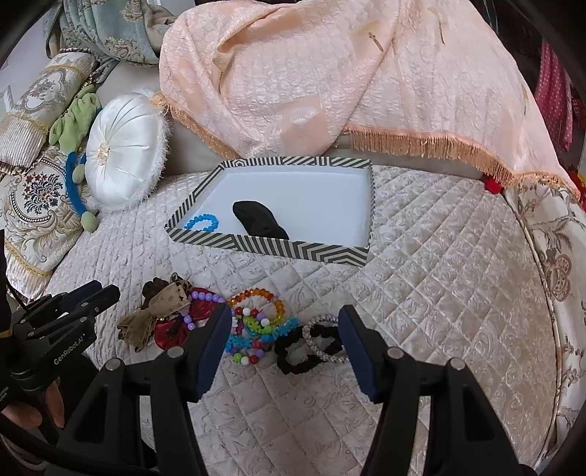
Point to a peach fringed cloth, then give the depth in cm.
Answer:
(348, 73), 31.1 cm

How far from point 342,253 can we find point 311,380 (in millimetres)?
148

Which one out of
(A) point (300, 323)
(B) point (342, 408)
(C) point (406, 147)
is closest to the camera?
(B) point (342, 408)

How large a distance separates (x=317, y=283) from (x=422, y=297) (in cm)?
13.0

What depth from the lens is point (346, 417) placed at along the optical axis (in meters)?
0.156

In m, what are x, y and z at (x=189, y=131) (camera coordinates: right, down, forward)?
(-0.264, -0.336, 0.530)

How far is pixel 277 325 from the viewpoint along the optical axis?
23.1 cm

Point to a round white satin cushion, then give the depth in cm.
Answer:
(125, 150), 44.1 cm

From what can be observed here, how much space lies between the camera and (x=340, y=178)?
1.348 ft

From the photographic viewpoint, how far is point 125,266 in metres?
0.364

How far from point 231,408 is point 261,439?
0.146ft

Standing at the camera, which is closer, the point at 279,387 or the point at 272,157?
the point at 279,387

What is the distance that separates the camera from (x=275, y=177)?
44.9 cm

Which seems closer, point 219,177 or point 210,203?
point 210,203

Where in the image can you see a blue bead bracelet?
(200, 222)

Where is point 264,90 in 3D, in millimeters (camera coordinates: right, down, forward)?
(-40, -351, 400)

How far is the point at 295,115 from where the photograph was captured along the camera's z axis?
15.80 inches

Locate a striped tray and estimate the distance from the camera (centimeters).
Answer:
(293, 249), 28.5 centimeters

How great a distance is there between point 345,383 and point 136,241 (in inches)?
18.34

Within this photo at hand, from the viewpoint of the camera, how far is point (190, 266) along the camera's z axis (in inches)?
12.90

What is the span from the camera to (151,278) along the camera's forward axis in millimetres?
325
